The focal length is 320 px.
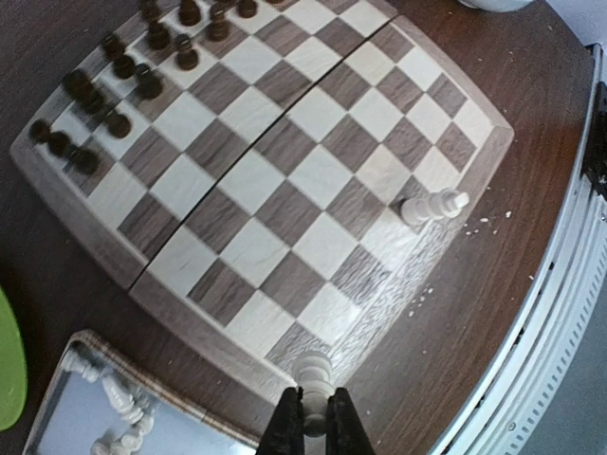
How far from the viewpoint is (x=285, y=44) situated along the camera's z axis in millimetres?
193

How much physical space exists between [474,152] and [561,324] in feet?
0.72

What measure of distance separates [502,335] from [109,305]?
323 mm

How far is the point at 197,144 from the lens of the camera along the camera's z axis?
0.586ft

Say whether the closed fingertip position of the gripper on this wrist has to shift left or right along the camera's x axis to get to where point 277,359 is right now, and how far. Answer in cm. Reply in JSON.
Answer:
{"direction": "left", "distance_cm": 2.2}

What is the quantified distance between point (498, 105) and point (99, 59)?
0.35 m

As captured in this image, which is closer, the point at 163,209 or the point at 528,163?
the point at 163,209

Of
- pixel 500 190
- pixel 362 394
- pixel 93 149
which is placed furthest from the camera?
pixel 500 190

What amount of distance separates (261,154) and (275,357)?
0.405 ft

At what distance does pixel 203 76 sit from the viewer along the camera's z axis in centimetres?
18.1

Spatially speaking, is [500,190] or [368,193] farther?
[500,190]

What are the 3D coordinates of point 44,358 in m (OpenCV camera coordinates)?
(-0.203, 0.093, 0.171)

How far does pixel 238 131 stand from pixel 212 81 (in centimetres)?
4.0

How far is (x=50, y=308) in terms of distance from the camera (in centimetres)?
17.5

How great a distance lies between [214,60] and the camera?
0.600ft

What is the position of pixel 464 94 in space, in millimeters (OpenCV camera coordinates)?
(123, -115, 221)

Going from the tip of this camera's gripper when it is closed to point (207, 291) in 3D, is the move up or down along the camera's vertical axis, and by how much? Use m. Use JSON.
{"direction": "up", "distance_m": 0.021}

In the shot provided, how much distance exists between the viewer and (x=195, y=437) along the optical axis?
0.19 meters

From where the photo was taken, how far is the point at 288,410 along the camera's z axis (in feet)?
0.25

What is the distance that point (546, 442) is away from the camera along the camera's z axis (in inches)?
10.21

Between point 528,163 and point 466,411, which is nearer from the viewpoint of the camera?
point 466,411

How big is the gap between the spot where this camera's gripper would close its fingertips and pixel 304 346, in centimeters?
9.6

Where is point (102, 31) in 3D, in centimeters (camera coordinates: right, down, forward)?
(-17.3, -17.0, 18.8)

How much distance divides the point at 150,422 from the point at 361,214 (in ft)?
0.69

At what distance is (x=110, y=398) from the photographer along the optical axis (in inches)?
6.56

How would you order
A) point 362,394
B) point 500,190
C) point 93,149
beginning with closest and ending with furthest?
1. point 93,149
2. point 362,394
3. point 500,190

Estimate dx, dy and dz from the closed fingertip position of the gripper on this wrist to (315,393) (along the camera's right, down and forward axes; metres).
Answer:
(0.000, -0.001, 0.004)
